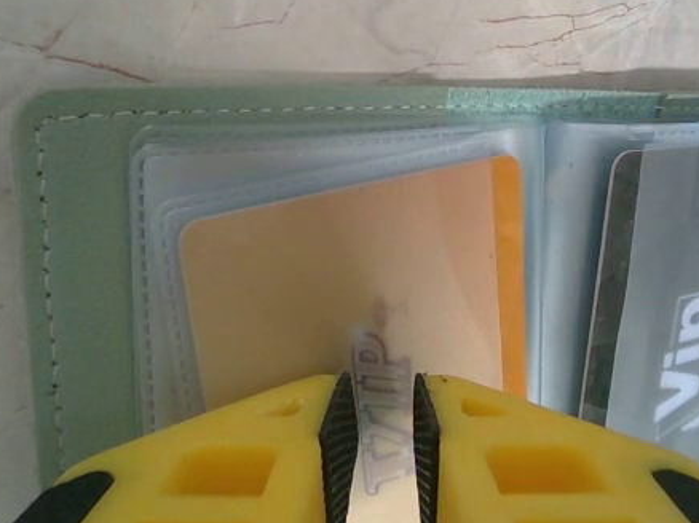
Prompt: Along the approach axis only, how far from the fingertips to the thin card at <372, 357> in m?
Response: 0.006 meters.

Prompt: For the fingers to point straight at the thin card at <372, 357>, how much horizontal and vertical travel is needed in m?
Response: Left: 0.001 meters and up: 0.004 meters.

